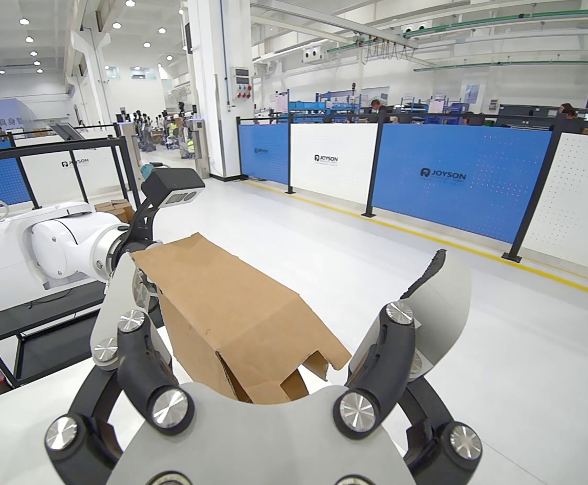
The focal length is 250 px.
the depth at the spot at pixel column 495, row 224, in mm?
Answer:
The camera is 2358 mm from the spot at pixel column 495, row 224.
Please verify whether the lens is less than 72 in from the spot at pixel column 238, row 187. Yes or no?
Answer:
no
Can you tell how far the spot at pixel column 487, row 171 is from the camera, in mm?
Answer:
Maybe 2273 mm.
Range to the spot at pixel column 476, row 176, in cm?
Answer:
Its depth is about 234.6 cm.
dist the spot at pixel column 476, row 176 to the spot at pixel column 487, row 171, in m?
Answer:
Around 0.096 m.
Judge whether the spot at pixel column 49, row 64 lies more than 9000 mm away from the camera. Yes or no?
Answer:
no
